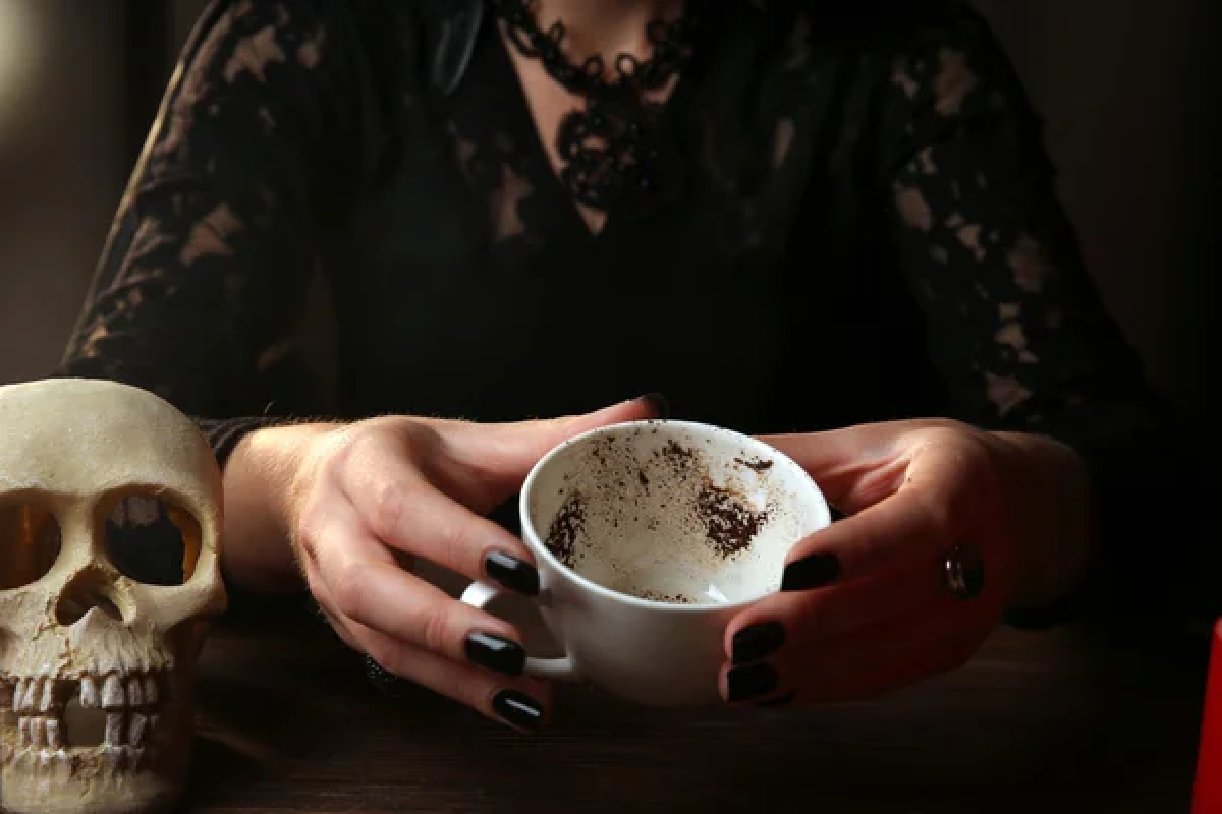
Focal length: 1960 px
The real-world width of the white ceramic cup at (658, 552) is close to 0.104 m.
